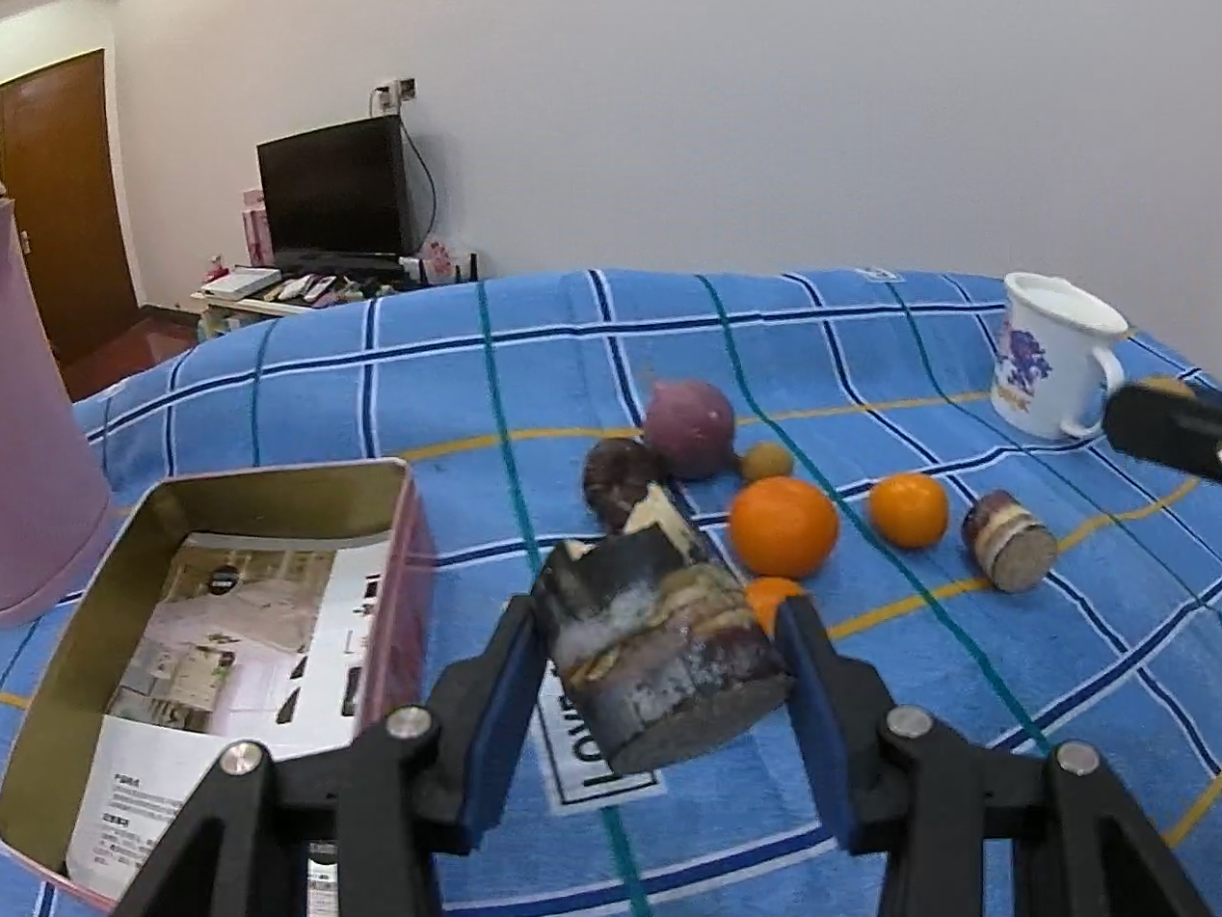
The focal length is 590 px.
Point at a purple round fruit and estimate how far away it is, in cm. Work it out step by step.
Position in the image: (689, 426)
Edges: (689, 379), (689, 480)
Size in pixels = 480 - 379 = 101 px
Actual size ≈ 5.0 cm
Distance = focal length × actual size / size in pixels = 590 × 5.0 / 101 = 29.2 cm
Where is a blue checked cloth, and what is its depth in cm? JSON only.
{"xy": [1109, 669], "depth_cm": 19.3}
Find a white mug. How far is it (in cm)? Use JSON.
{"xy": [1051, 356], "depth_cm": 32.5}
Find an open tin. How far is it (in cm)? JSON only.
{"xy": [225, 515], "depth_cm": 23.3}
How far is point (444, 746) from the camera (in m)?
0.07
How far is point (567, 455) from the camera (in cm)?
31.0
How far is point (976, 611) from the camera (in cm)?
22.9
